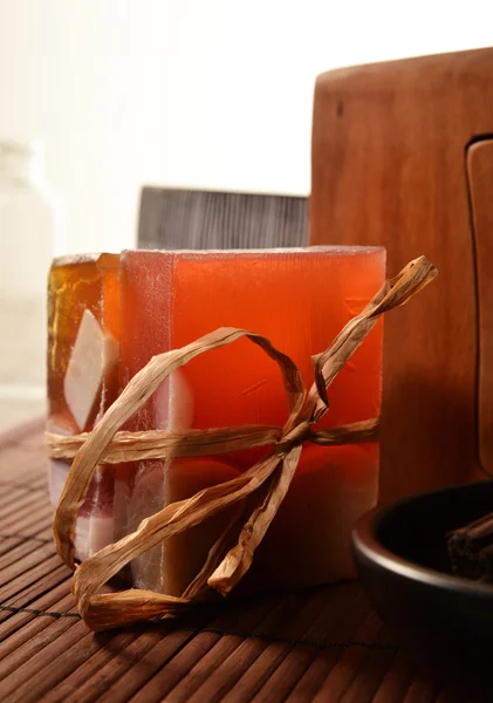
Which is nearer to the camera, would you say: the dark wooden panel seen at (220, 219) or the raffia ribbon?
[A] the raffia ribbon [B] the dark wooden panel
[A]
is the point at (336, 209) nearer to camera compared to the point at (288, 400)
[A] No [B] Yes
[A]
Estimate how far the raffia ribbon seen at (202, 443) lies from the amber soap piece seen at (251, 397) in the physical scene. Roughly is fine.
17 mm
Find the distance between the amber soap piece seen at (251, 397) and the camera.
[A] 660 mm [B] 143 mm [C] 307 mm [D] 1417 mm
[C]
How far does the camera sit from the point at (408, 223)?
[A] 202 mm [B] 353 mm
[B]
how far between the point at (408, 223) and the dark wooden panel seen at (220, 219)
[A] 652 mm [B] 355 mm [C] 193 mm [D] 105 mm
[D]
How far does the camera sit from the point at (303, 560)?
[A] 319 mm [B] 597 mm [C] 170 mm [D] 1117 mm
[A]
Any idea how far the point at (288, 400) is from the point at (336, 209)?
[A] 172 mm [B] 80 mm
[B]
